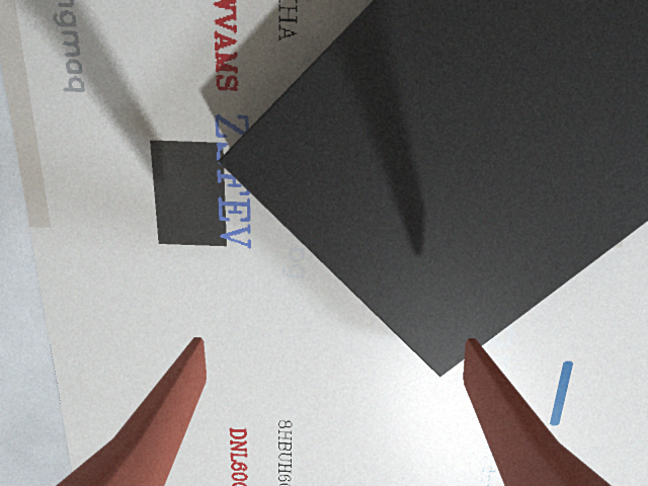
farther-by the point at (x=285, y=279) vs the box at (x=461, y=158) - 1.6 inches
the point at (x=465, y=455) observed depth - 9.1 inches
the point at (x=478, y=330) distance from viewpoint - 7.2 inches
estimated depth of the point at (x=544, y=401) - 8.7 inches
sensor-to-point at (x=478, y=105) distance - 6.1 inches
foreground pick, the point at (x=559, y=135) vs the point at (x=596, y=463) - the point at (x=559, y=135)
the box at (x=461, y=158) distance from the point at (x=285, y=279) - 3.4 inches
the point at (x=596, y=463) ↔ the point at (x=478, y=330) distance - 4.4 inches
